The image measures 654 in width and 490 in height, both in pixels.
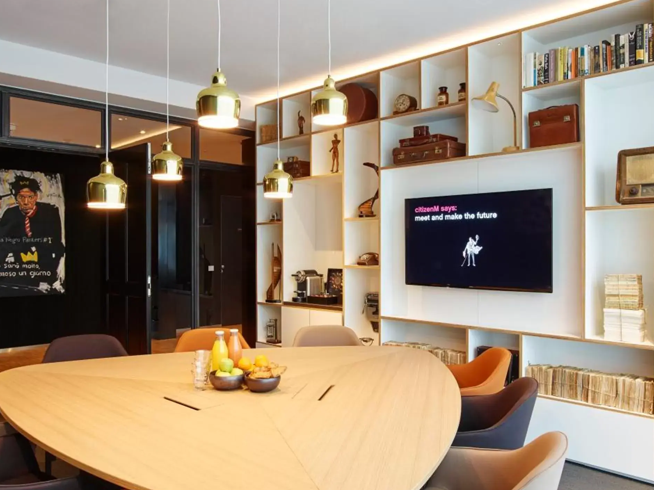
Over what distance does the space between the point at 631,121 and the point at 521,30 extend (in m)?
1.03

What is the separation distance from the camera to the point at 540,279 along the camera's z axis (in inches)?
170

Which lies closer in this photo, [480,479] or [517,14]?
[480,479]

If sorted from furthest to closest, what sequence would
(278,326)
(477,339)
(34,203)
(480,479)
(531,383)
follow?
(34,203), (278,326), (477,339), (531,383), (480,479)

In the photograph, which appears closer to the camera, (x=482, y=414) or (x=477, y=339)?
(x=482, y=414)

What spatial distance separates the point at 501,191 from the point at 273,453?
330 cm

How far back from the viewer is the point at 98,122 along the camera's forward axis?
5.63 m

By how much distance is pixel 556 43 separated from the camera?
448cm

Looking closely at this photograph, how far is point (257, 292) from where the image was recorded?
6.50 meters

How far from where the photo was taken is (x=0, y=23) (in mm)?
4276

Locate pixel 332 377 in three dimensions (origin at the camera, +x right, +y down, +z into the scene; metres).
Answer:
(0.03, 0.70, 3.03)

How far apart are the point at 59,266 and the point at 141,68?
149 inches

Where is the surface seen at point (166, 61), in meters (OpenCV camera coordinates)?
(-1.47, -1.68, 5.19)

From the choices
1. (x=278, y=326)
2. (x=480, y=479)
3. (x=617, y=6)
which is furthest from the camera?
(x=278, y=326)

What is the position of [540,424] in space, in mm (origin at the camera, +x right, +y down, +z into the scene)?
(1562, 1310, 4209)

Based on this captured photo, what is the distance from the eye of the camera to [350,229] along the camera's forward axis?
5.66 meters

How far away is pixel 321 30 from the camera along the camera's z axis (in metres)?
4.45

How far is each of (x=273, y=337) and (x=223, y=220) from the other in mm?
2759

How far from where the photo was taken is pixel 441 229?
490cm

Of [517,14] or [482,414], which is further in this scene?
[517,14]

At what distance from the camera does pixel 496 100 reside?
15.2 ft

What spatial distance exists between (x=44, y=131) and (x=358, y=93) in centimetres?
291

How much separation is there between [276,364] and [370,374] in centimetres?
56
